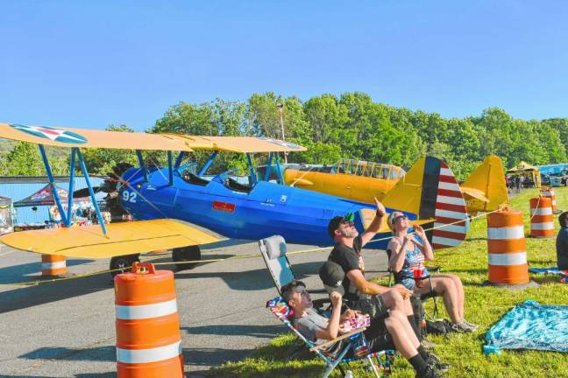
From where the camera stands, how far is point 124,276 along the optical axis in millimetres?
3898

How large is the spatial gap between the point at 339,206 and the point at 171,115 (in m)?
62.8

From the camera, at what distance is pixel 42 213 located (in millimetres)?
38562

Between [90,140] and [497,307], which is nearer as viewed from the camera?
[497,307]

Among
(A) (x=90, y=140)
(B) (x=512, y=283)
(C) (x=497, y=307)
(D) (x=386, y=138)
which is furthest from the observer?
(D) (x=386, y=138)

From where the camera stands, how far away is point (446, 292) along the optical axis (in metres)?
5.32

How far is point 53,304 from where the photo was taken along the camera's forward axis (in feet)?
28.5

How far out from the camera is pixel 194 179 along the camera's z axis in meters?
11.7

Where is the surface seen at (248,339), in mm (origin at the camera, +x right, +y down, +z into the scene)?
(-425, 1811, 5762)

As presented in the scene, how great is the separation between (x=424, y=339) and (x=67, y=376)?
12.1 ft

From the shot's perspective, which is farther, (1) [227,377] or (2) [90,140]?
(2) [90,140]

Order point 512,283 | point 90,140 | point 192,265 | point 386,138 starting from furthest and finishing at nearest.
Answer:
point 386,138
point 192,265
point 90,140
point 512,283

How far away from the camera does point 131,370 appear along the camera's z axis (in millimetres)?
3764

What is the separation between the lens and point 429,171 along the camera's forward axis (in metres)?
10.1

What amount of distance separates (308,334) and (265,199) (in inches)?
246

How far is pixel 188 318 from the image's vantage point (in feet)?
23.1

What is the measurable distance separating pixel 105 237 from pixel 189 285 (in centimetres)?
190

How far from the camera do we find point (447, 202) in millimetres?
9469

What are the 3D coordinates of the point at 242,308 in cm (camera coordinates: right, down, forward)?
(-64, 184, 738)

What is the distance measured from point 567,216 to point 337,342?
19.1 feet

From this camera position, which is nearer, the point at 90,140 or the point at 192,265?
the point at 90,140

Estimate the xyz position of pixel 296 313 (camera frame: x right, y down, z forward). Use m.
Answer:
(0.11, 1.09, 4.21)

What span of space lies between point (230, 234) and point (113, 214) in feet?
12.5
